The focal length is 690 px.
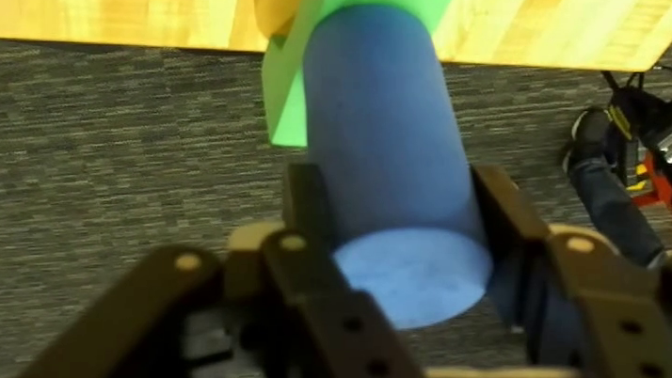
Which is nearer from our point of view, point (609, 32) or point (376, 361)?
point (376, 361)

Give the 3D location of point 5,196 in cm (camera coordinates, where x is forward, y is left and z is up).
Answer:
(231.5, 115.0, -2.7)

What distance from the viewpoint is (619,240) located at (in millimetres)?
2249

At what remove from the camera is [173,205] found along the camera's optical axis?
8.152ft

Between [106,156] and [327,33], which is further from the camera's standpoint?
[106,156]

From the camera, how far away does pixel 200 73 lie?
196.3 centimetres

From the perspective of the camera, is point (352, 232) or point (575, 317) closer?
point (575, 317)

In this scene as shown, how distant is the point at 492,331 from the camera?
345.3cm

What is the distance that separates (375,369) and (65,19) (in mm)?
385

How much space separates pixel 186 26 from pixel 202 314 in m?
0.346

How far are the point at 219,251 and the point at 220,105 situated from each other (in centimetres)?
81.7

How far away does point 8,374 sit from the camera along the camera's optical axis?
344.4 centimetres

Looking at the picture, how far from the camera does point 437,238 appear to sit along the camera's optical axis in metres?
0.148

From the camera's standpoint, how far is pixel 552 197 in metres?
2.750

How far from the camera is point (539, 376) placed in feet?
0.329

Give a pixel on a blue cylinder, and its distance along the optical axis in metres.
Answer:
(382, 102), 0.166 metres

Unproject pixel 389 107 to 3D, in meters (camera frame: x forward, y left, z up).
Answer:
(0.165, -0.012, 0.020)

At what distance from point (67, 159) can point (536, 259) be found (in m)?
2.265
